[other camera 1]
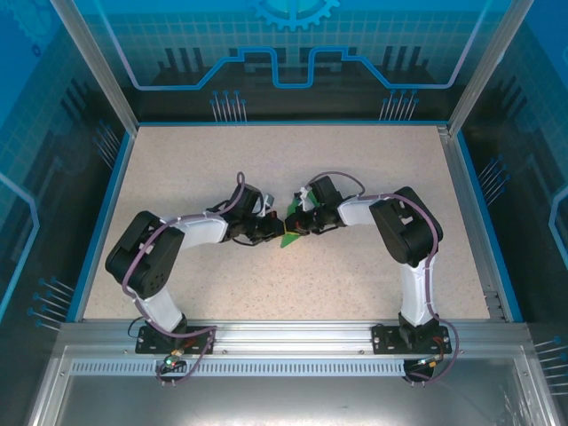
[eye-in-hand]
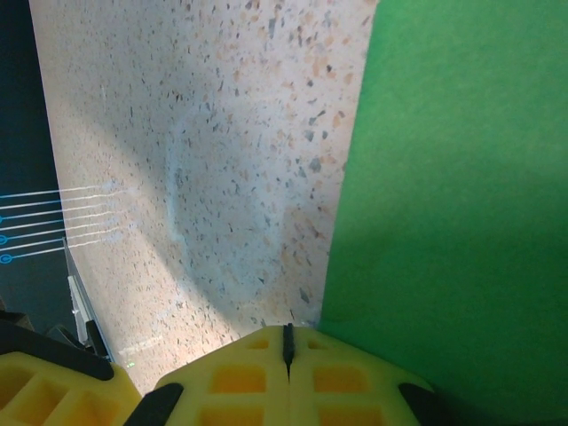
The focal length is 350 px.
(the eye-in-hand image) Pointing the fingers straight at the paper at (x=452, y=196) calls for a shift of 26 millimeters to the right and 51 millimeters up.
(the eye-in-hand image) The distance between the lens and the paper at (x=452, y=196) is 55 millimeters.
